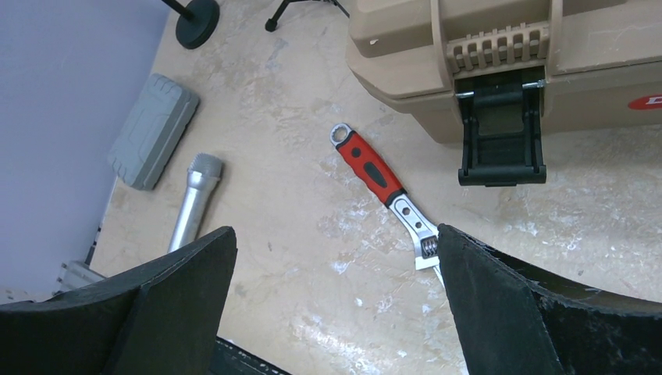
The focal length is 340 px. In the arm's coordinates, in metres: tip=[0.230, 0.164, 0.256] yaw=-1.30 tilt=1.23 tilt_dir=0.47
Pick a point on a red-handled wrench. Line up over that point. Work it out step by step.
Red-handled wrench: pixel (371, 168)
Spot straight below the gripper: (449, 290)
Error right in the image ≈ -0.068 m
Error up in the image ≈ 0.140 m
Image right, in the arm's axes = (cos(yaw), sin(yaw)) = (cos(-1.30), sin(-1.30)) = (0.267, -0.964)
Image up, in the arm's axes = (-sin(yaw), cos(yaw)) = (0.964, 0.267)
Move = error right × image right + error up × image up = -0.068 × (0.267, -0.964) + 0.140 × (0.964, 0.267) = (0.117, 0.103) m
Target = tip + move = (0.230, 0.164) + (0.117, 0.103) = (0.347, 0.267) m
Length of the move = √(0.117² + 0.103²) = 0.156 m
Lined up to begin with (within 0.02 m)? 0.156 ≥ 0.02, so no
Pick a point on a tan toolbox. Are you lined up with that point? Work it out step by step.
Tan toolbox: pixel (502, 70)
Spot straight below the gripper: (449, 290)
Error right in the image ≈ 0.082 m
Error up in the image ≈ 0.108 m
Image right, in the arm's axes = (cos(yaw), sin(yaw)) = (cos(-1.30), sin(-1.30)) = (0.267, -0.964)
Image up, in the arm's axes = (-sin(yaw), cos(yaw)) = (0.964, 0.267)
Move = error right × image right + error up × image up = 0.082 × (0.267, -0.964) + 0.108 × (0.964, 0.267) = (0.126, -0.050) m
Target = tip + move = (0.230, 0.164) + (0.126, -0.050) = (0.356, 0.114) m
Length of the move = √(0.126² + (-0.050)²) = 0.136 m
Lined up (within 0.02 m)? 0.136 ≥ 0.02, so no
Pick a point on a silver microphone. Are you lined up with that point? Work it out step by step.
Silver microphone: pixel (205, 168)
Spot straight below the gripper: (449, 290)
Error right in the image ≈ -0.324 m
Error up in the image ≈ 0.186 m
Image right, in the arm's axes = (cos(yaw), sin(yaw)) = (cos(-1.30), sin(-1.30)) = (0.267, -0.964)
Image up, in the arm's axes = (-sin(yaw), cos(yaw)) = (0.964, 0.267)
Move = error right × image right + error up × image up = -0.324 × (0.267, -0.964) + 0.186 × (0.964, 0.267) = (0.093, 0.362) m
Target = tip + move = (0.230, 0.164) + (0.093, 0.362) = (0.323, 0.526) m
Length of the move = √(0.093² + 0.362²) = 0.374 m
Lined up (within 0.02 m)? 0.374 ≥ 0.02, so no
